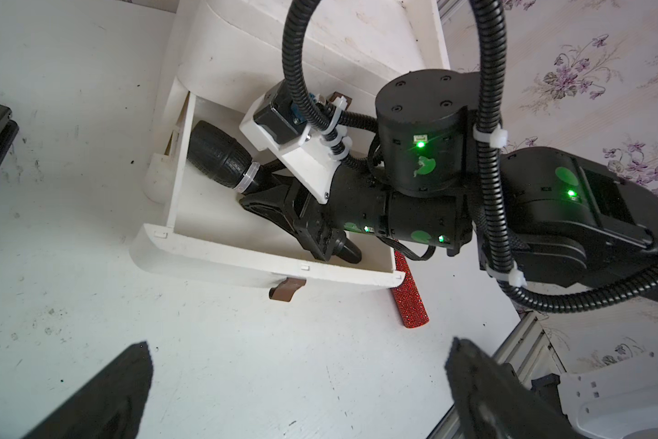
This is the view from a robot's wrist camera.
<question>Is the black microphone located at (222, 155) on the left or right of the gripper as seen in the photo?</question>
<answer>The side of the gripper that the black microphone located at (222, 155) is on is the left.</answer>
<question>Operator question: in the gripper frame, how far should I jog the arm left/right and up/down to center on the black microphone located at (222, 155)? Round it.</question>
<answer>In the gripper frame, pointing the fingers straight at the black microphone located at (222, 155) calls for a shift of 0.08 metres left and 0.02 metres down.</answer>
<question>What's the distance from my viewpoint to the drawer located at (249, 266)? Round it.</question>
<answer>The drawer located at (249, 266) lies at roughly 0.23 metres from the camera.</answer>
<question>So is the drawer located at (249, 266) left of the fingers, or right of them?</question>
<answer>The drawer located at (249, 266) lies to the gripper's left.</answer>
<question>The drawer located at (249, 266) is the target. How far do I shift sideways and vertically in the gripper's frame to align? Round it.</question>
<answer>In the tool frame, pointing the fingers straight at the drawer located at (249, 266) calls for a shift of 0.04 metres left and 0.07 metres down.</answer>
